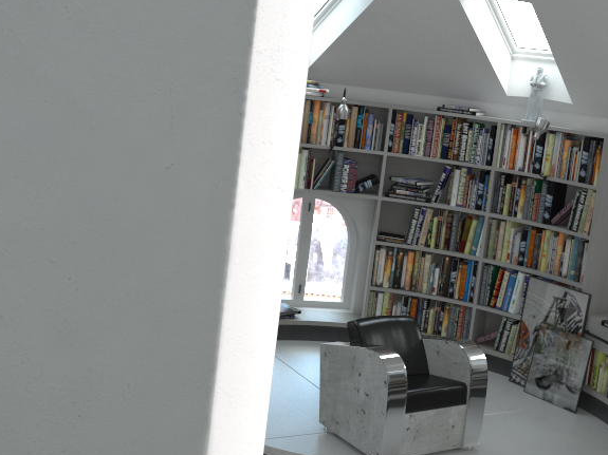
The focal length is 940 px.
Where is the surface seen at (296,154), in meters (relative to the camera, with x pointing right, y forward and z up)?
(-0.02, 2.38, 0.19)

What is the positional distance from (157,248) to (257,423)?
1.86ft

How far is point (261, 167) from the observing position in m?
2.34

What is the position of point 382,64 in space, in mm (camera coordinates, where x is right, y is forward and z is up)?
(647, 7665, 1347)

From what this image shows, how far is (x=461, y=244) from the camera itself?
7.80m

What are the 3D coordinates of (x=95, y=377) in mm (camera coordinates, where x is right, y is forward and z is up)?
(-487, 2252, -349)

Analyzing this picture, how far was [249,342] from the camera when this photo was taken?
2.43 m

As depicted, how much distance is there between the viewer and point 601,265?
7.08 metres

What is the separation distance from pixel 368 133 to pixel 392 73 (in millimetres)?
550

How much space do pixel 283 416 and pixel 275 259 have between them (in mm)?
4050

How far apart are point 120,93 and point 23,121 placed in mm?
221

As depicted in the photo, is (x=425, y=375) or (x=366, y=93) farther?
(x=366, y=93)

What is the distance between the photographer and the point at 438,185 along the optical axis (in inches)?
306

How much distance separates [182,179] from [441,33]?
17.3 feet

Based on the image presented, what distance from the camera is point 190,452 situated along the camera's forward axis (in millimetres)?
2416

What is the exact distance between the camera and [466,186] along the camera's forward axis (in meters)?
7.75

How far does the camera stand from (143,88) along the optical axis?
2154 millimetres

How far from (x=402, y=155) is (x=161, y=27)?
18.8ft

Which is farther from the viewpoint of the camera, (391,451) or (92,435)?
(391,451)

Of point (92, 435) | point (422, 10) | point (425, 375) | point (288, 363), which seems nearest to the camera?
point (92, 435)

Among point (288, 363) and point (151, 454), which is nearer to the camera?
point (151, 454)

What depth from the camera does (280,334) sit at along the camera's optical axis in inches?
312

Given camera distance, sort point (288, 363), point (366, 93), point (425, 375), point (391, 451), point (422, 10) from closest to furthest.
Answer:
point (391, 451), point (425, 375), point (422, 10), point (288, 363), point (366, 93)
